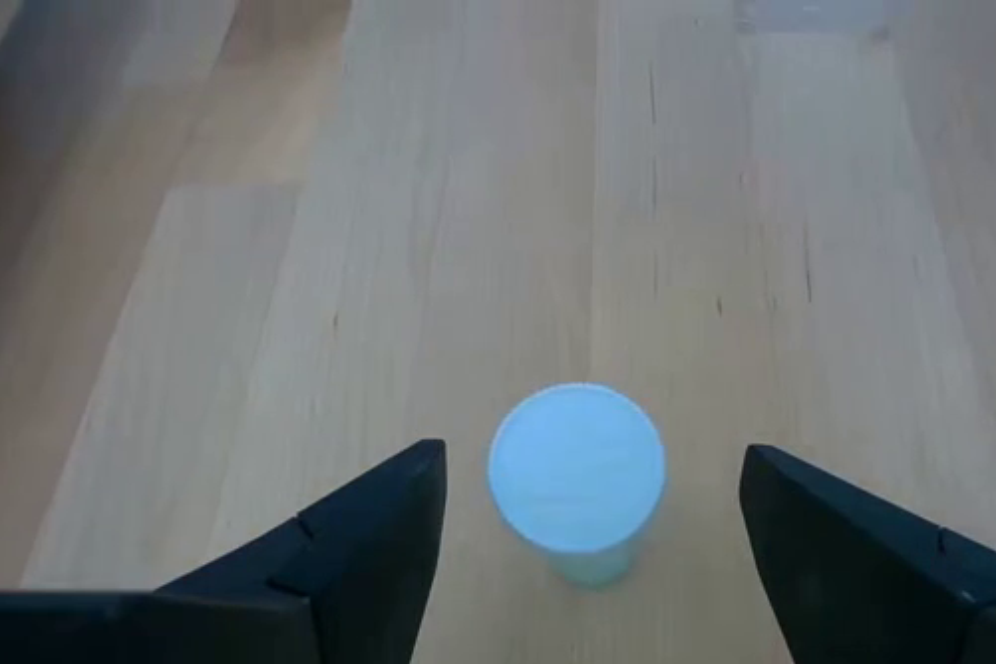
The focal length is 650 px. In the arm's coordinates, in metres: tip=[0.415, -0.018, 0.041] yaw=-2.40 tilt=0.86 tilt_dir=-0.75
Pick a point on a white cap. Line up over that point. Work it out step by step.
White cap: pixel (575, 454)
Where the gripper would land: (598, 476)
Gap right in the image ≈ -0.003 m
Gap up in the image ≈ -0.002 m
Image right, in the arm's axes = (cos(yaw), sin(yaw)) = (cos(-2.40), sin(-2.40)) = (-0.737, -0.675)
Image up, in the arm's axes = (-sin(yaw), cos(yaw)) = (0.675, -0.737)
Move = gap right · image right + gap up · image up = -0.003 · (-0.737, -0.675) + (-0.002) · (0.675, -0.737) = (0.001, 0.003) m
New position = tip + move = (0.415, -0.018) + (0.001, 0.003) = (0.416, -0.015) m
Length of the move = √(0.001² + 0.003²) = 0.003 m
Already lined up (within 0.02 m)? 0.003 < 0.02, so yes
